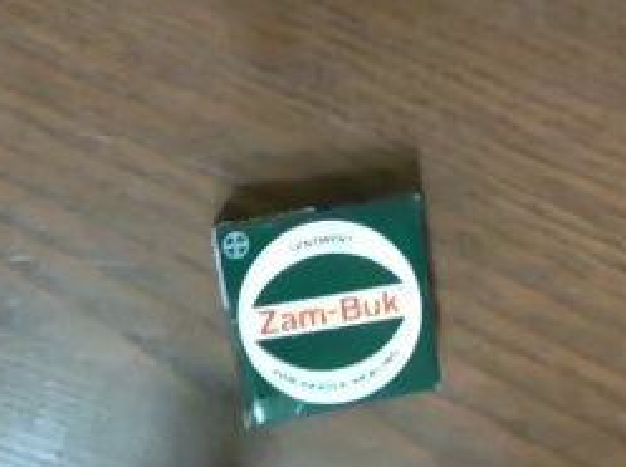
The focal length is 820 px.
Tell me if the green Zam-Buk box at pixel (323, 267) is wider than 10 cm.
Nope.

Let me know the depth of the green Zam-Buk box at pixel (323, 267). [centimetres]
24.9 cm.

